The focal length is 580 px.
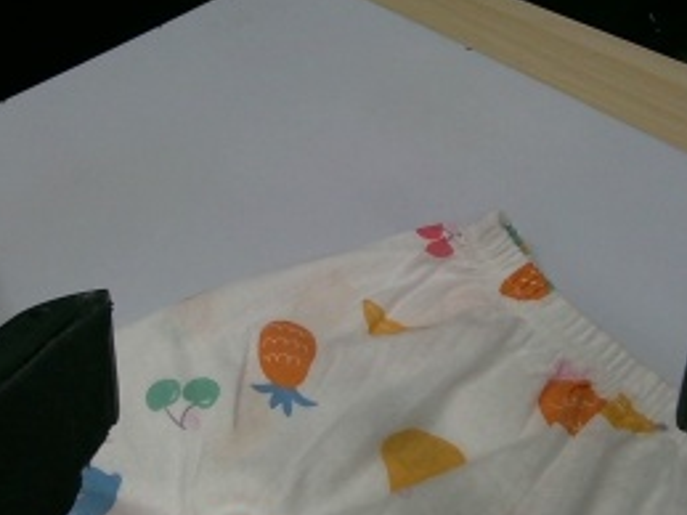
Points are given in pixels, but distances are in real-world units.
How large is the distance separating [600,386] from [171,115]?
290 millimetres

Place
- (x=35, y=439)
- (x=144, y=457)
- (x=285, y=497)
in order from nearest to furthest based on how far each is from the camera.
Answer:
(x=35, y=439), (x=285, y=497), (x=144, y=457)

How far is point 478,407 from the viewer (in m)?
0.20

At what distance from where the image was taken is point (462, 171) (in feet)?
0.97

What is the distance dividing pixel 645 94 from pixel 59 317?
36.9cm

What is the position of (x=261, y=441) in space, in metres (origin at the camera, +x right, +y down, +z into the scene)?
(-0.030, 0.068, 0.212)

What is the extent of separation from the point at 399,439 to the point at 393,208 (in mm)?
122

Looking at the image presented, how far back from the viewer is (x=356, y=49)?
384 mm

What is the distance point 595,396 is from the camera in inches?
7.84

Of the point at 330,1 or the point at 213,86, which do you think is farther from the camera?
the point at 330,1

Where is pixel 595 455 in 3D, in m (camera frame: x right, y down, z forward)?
(0.081, 0.063, 0.184)

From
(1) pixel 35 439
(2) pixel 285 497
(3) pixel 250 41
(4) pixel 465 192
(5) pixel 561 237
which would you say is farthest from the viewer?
(3) pixel 250 41

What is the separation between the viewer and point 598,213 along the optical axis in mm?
267

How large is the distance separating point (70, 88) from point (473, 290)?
0.32 metres

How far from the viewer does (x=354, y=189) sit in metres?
0.30

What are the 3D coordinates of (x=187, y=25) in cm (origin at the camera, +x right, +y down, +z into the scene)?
(-11.8, -17.5, 43.4)

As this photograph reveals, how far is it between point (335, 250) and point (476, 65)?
16.4 centimetres

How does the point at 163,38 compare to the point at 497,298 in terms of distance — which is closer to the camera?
the point at 497,298

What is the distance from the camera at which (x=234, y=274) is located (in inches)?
10.72

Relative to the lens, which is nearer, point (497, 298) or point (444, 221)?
point (497, 298)

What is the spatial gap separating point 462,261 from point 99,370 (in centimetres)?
19.0

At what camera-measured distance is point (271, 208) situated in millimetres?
298

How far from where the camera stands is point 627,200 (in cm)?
27.0
